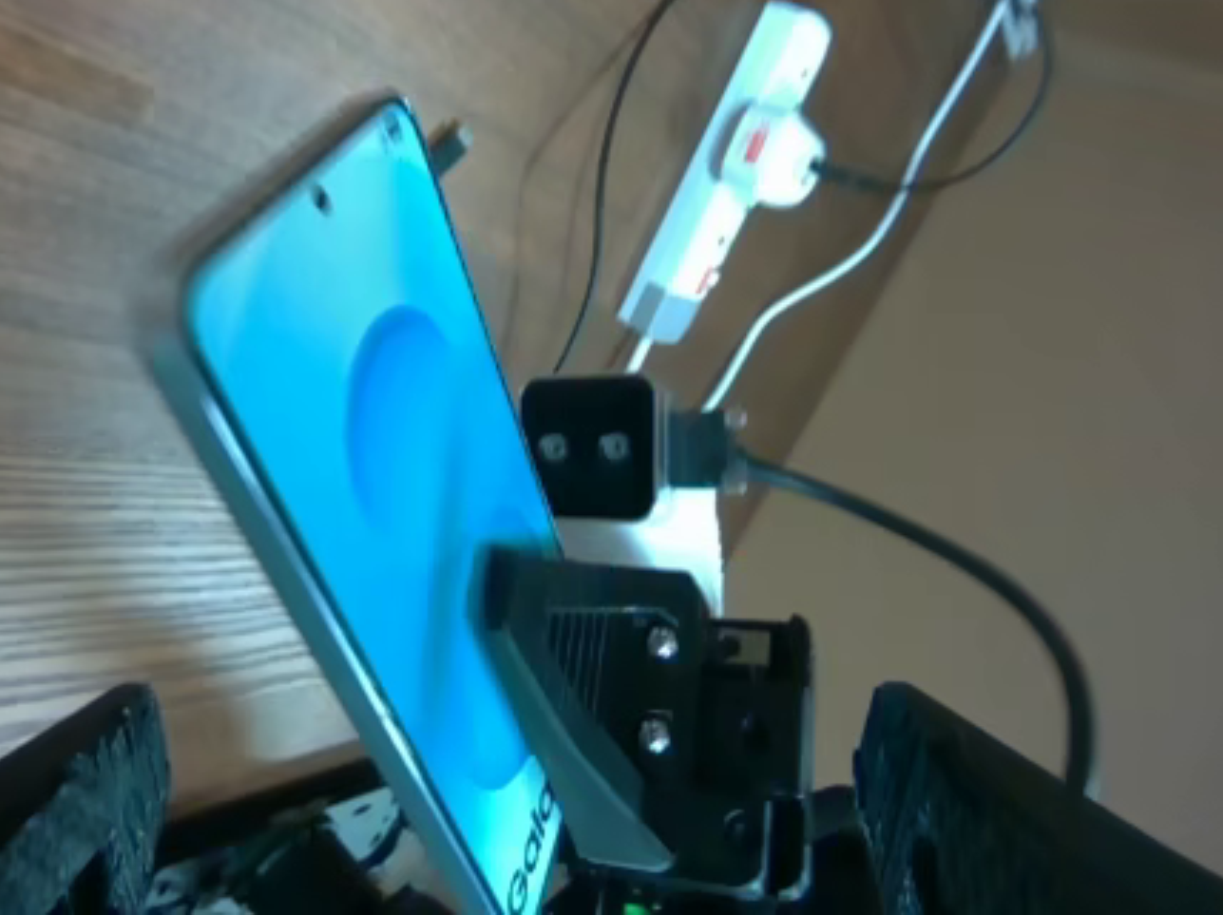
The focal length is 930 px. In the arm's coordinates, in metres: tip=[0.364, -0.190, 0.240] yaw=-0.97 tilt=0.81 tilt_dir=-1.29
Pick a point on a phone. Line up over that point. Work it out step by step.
Phone: pixel (320, 349)
Where the gripper would land: (294, 528)
Error right in the image ≈ 0.015 m
Error up in the image ≈ 0.014 m
Image right, in the arm's axes = (cos(yaw), sin(yaw)) = (cos(-0.97), sin(-0.97)) = (0.565, -0.825)
Image up, in the arm's axes = (-sin(yaw), cos(yaw)) = (0.825, 0.565)
Move = error right × image right + error up × image up = 0.015 × (0.565, -0.825) + 0.014 × (0.825, 0.565) = (0.020, -0.004) m
New position = tip + move = (0.364, -0.190) + (0.020, -0.004) = (0.384, -0.194) m
Distance to move = √(0.020² + (-0.004)²) = 0.02040 m
Already lined up (within 0.02 m)? 0.02040 ≥ 0.02, so no
